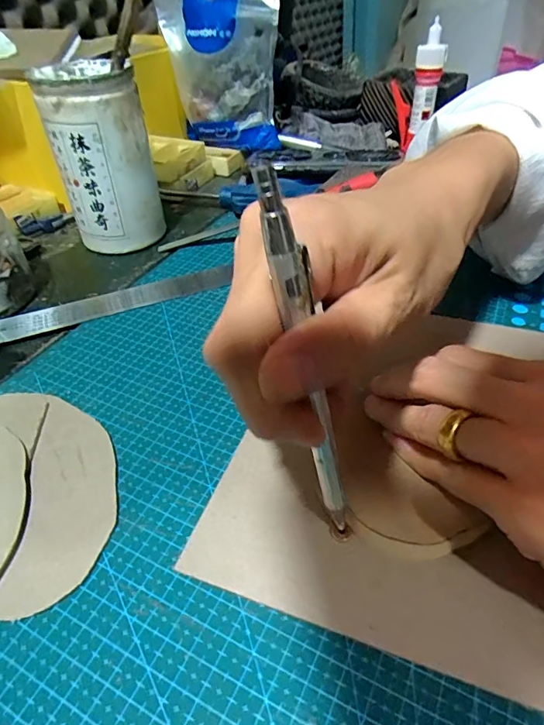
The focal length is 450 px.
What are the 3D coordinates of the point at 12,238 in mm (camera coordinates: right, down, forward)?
(-182, -87, 317)

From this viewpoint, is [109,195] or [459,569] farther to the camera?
[109,195]

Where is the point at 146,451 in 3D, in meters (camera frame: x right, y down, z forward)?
(-0.063, 0.044, 0.226)

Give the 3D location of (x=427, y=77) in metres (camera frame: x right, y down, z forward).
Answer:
(0.168, -0.308, 0.488)

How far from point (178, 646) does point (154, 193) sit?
325 millimetres

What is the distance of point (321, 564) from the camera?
0.179 meters

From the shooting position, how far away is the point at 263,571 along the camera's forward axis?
0.178m

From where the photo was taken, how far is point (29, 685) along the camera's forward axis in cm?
15.4

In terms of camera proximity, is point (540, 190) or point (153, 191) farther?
point (153, 191)

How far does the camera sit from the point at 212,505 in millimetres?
200

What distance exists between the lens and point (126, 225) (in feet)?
1.216

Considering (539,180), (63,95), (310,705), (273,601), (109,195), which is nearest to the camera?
(310,705)

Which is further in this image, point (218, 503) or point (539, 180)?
point (539, 180)

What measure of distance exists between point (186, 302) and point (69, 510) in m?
0.166

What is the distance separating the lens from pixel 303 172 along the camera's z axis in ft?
1.468

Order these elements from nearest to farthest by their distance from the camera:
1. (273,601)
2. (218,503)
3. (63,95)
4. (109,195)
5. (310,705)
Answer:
(310,705) → (273,601) → (218,503) → (63,95) → (109,195)

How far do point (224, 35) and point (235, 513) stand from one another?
0.481 meters

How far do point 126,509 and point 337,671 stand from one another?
0.107m

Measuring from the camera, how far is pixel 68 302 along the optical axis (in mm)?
327

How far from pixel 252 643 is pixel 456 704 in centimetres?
6.8

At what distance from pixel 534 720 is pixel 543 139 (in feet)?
0.790

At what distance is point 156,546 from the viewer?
0.189 meters

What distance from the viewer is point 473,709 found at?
0.143m
